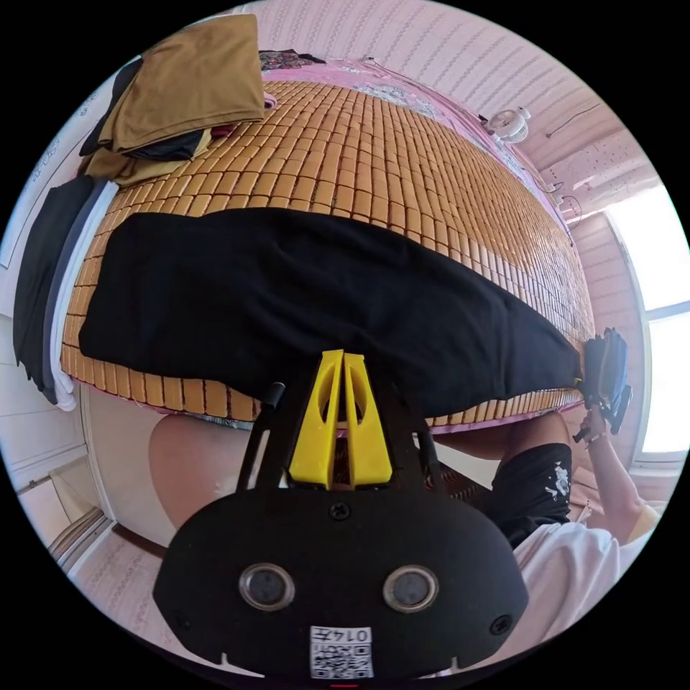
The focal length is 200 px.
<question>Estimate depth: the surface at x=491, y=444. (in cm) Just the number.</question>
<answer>45.6</answer>
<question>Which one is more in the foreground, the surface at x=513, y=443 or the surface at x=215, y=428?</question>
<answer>surface at x=215, y=428</answer>
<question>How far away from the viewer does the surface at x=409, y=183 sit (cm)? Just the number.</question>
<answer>24.8</answer>
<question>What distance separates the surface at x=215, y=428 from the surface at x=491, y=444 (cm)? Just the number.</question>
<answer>64.6</answer>
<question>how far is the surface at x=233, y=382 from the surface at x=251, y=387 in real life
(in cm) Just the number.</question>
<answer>1.8</answer>
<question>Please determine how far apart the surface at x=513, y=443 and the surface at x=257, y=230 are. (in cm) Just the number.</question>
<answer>64.3</answer>
